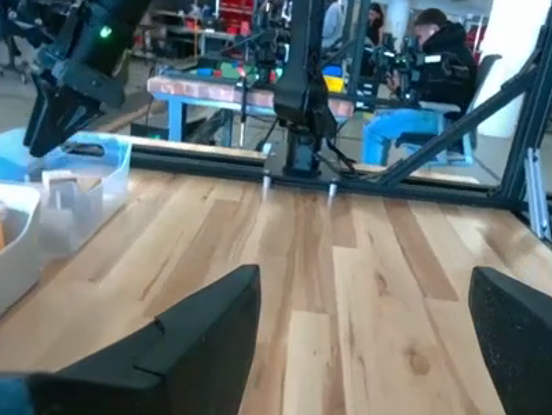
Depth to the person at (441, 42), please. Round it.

90 in

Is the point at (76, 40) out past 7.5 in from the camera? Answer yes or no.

yes

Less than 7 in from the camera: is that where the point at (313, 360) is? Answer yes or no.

no

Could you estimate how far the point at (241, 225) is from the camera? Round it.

23 in

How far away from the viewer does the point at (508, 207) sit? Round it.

28 in

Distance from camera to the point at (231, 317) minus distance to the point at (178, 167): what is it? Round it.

-26 in

